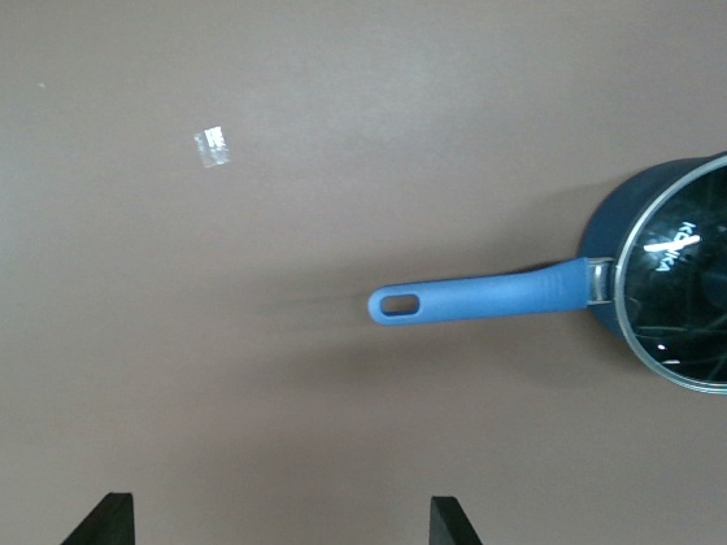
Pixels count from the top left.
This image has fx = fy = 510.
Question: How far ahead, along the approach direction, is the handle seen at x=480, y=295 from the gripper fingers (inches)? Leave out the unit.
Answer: 7.7

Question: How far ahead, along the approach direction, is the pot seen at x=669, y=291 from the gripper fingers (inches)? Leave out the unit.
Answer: 8.2

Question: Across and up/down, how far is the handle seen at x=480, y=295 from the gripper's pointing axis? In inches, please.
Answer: right by 5.0 and up by 2.4

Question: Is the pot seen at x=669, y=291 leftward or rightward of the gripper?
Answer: right

